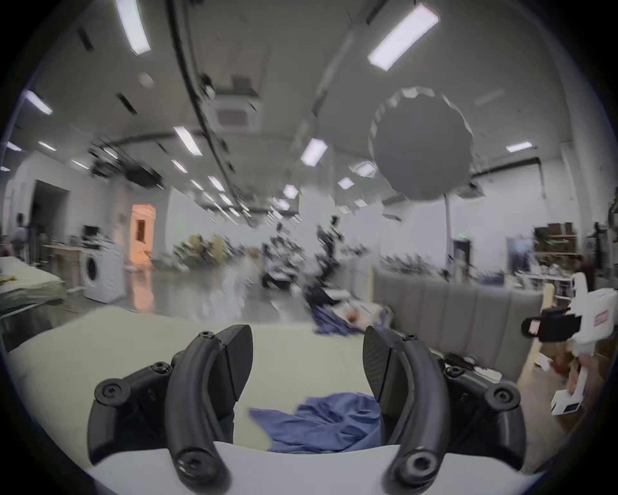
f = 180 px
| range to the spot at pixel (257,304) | 311 cm |
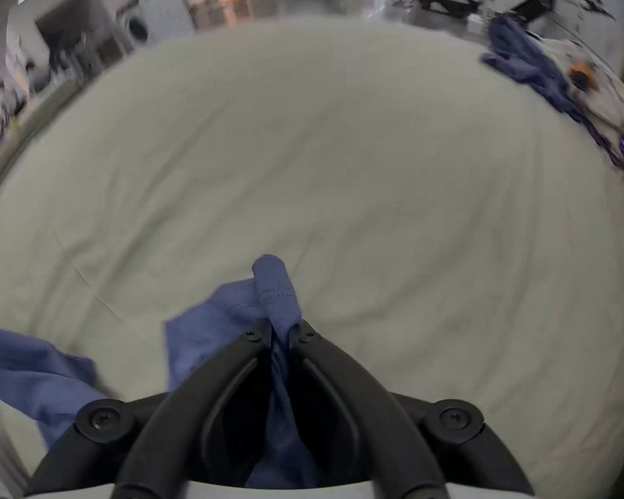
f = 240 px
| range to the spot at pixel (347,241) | 18 cm |
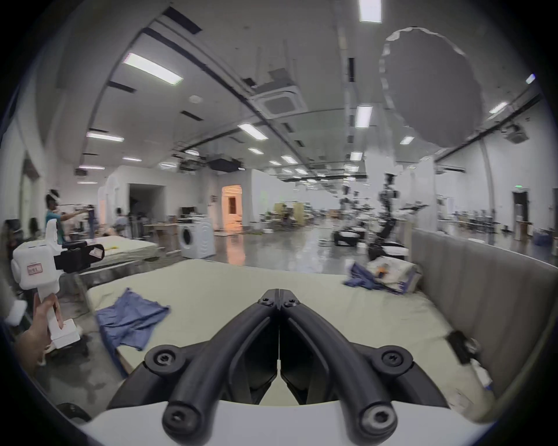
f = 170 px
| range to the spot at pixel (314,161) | 791 cm |
